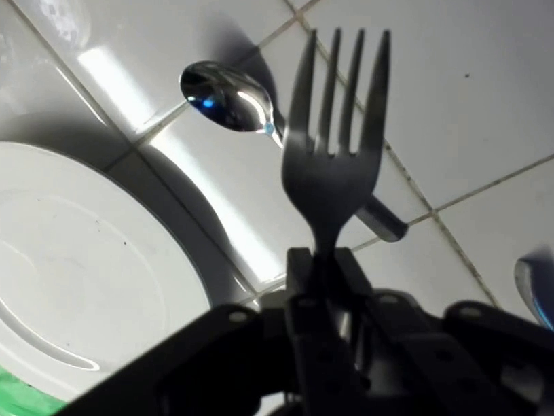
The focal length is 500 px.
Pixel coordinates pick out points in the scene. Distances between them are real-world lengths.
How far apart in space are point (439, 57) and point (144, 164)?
154 millimetres

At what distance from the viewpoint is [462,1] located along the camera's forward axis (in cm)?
20.1

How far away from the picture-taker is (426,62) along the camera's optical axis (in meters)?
0.213

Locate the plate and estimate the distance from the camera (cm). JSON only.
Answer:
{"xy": [66, 264], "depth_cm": 30.2}

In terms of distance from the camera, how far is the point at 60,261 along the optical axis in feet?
0.994

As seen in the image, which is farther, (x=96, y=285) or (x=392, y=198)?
(x=96, y=285)

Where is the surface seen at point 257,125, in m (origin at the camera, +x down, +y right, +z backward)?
(-0.038, -0.009, -0.232)

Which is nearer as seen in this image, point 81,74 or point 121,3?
point 121,3

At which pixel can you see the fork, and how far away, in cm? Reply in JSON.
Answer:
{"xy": [330, 180], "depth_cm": 15.7}

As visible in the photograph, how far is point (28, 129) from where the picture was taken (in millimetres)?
272

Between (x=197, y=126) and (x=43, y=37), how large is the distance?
0.293 feet

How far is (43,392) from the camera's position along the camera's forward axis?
1.199 ft

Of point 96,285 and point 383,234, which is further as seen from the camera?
point 96,285

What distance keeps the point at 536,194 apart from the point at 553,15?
0.245 ft

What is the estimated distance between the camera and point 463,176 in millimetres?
234

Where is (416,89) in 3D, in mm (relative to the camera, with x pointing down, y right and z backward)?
(-50, 59, -219)

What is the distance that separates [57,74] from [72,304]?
0.500ft

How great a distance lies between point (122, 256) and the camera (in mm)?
289

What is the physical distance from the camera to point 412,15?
0.206m

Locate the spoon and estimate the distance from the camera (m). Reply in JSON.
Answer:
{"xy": [227, 99], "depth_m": 0.219}
